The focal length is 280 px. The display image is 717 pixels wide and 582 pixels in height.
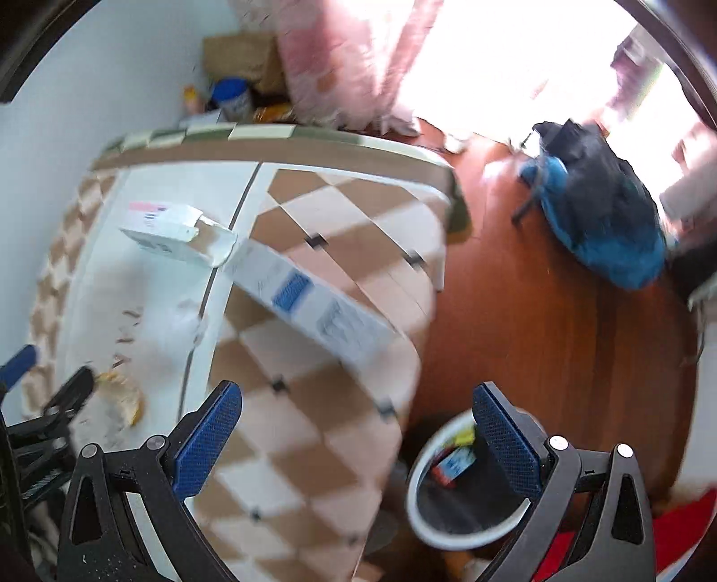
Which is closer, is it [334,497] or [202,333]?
[334,497]

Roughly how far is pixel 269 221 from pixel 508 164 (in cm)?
94.4

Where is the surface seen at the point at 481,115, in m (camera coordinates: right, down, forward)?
(0.399, -0.601, 0.660)

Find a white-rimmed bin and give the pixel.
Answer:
(449, 492)

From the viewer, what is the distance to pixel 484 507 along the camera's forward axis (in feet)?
1.237

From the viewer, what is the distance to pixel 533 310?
671 mm

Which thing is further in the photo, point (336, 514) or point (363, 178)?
point (363, 178)

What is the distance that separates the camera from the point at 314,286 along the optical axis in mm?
182

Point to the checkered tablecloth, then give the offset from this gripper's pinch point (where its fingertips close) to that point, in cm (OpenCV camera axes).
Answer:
(323, 215), offset (-3.0, -11.5, 10.5)

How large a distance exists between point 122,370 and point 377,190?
0.309 metres

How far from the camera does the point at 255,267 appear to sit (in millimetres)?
187

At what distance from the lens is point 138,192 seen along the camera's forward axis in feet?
0.810

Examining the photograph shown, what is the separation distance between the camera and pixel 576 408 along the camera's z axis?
60.0 centimetres

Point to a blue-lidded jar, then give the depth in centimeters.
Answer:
(231, 96), 66.8 centimeters

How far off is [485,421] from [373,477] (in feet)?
0.435

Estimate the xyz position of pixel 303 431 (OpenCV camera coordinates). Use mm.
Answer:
(-40, 96, 192)

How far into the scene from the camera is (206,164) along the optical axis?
25.2cm

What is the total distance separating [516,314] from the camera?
26.30 inches

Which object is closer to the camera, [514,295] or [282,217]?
[282,217]

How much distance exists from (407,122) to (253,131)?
2.270 ft
